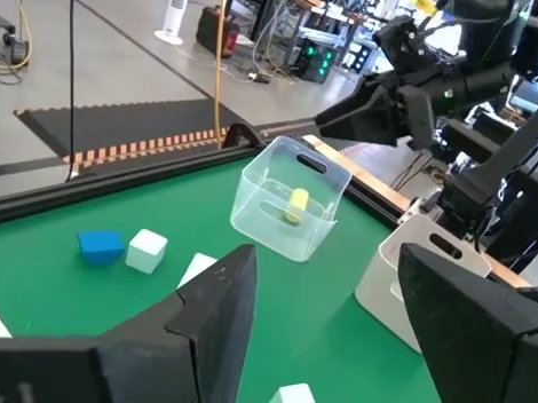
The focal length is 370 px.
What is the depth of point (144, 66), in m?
3.06
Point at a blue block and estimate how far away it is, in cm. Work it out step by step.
Position in the image: (100, 243)
Edge pixels: (100, 231), (100, 265)
Size in the image = 265 - 231 = 34 px
Real size ≈ 3.5 cm
Depth = focal length * real size / size in the image = 370 * 3.5 / 34 = 38.1 cm
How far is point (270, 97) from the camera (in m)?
3.69
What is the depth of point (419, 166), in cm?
351.7
